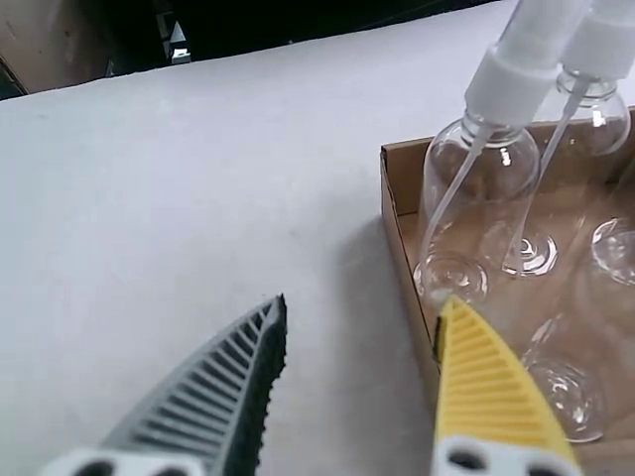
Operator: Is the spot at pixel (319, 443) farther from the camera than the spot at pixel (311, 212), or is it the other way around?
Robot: The spot at pixel (311, 212) sits farther back.
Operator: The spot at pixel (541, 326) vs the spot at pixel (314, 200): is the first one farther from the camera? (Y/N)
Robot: N
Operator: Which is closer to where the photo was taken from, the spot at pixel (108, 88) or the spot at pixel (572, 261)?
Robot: the spot at pixel (572, 261)
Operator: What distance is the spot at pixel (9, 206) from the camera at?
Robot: Looks like 0.308 meters.
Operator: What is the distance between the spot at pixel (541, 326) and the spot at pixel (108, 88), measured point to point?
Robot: Roughly 0.384 meters.
